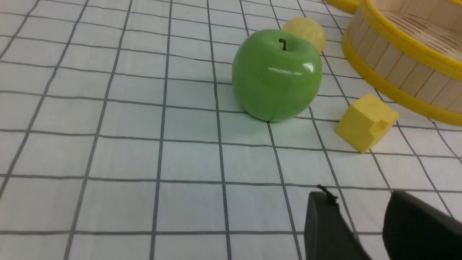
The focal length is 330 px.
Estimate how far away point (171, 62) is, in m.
0.34
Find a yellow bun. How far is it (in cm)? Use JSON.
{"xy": [306, 30], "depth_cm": 38.2}
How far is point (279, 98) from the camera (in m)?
0.27
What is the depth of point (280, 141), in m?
0.29
